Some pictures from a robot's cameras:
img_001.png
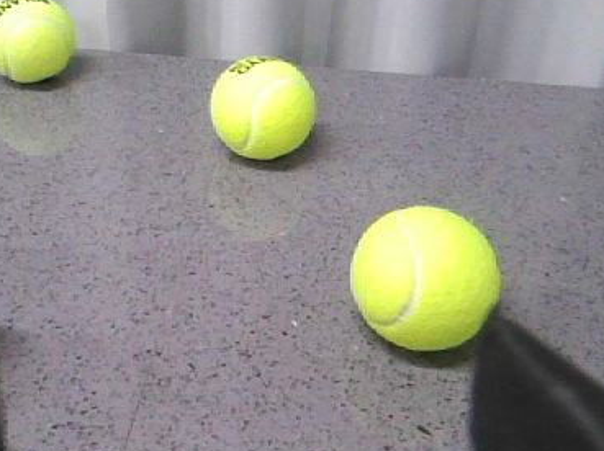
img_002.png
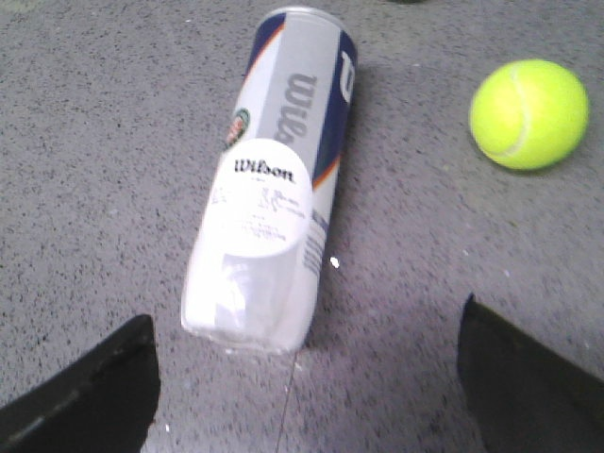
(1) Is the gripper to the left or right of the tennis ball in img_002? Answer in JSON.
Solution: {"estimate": "left"}
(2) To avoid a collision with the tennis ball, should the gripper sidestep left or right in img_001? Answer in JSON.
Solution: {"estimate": "left"}
